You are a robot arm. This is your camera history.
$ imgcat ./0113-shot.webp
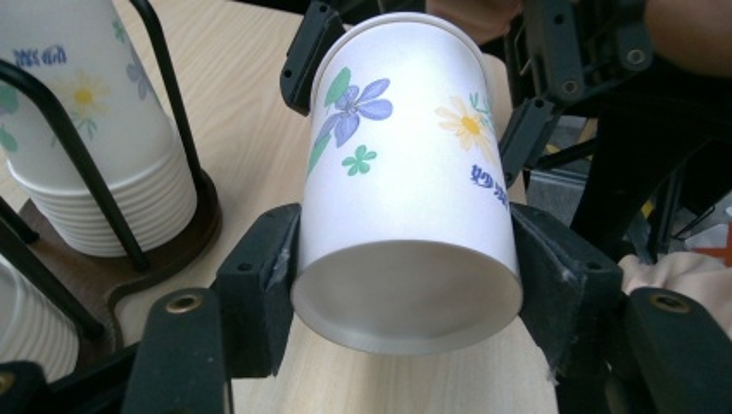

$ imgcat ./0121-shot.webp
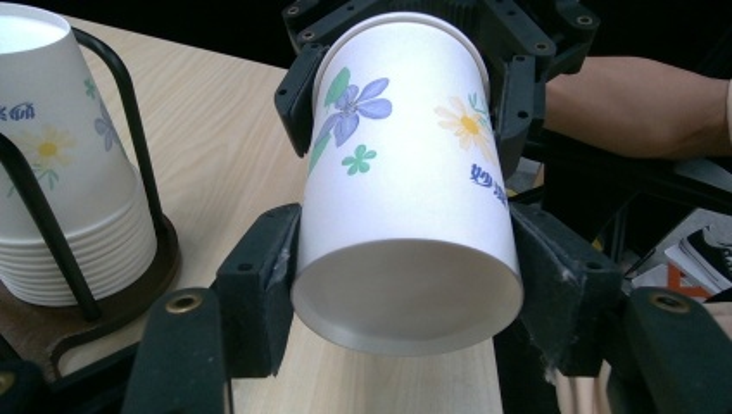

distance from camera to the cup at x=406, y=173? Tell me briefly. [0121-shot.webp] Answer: About 7.4 centimetres.
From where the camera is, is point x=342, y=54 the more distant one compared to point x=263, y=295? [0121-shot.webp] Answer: yes
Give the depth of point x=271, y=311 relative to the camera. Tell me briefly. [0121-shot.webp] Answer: Roughly 7.1 centimetres from the viewpoint.
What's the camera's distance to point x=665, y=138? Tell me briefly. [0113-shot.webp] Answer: Looks like 37.3 centimetres.
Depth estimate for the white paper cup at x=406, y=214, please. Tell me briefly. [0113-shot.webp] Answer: Estimated at 6.9 centimetres.
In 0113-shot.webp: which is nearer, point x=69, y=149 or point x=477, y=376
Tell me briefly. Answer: The closer one is point x=69, y=149.
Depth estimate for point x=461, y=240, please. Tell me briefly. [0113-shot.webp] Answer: Somewhere near 6.8 centimetres.
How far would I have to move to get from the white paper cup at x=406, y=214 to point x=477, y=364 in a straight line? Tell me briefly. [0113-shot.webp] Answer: Straight line: 16.7 centimetres.
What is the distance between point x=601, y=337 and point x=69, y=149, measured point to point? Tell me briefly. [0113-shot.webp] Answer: 17.2 centimetres or so.
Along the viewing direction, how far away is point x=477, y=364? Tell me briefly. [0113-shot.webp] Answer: Point x=477, y=364 sits about 20.3 centimetres away.
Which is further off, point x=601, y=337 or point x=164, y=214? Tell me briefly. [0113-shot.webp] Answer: That would be point x=164, y=214.
